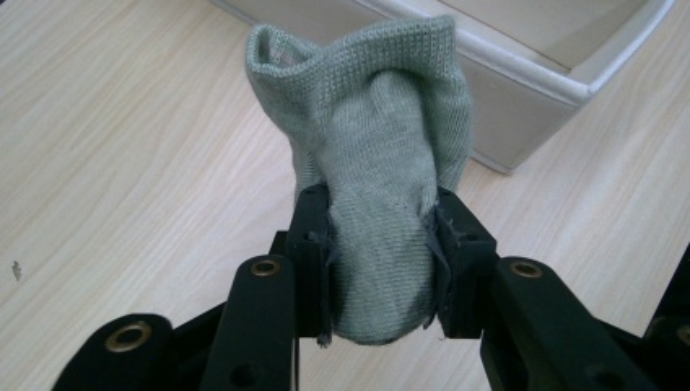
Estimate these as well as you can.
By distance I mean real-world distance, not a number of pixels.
Checking: how far is the spot at 513,274 from the spot at 435,201?

1.3 inches

How far is the spot at 179,194 from the spot at 147,162?

1.6 inches

Find a narrow white bin and give the pixel.

528,80

distance camera the grey-green sock

3.7 inches

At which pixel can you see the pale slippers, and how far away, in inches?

I don't see any pale slippers in this image.

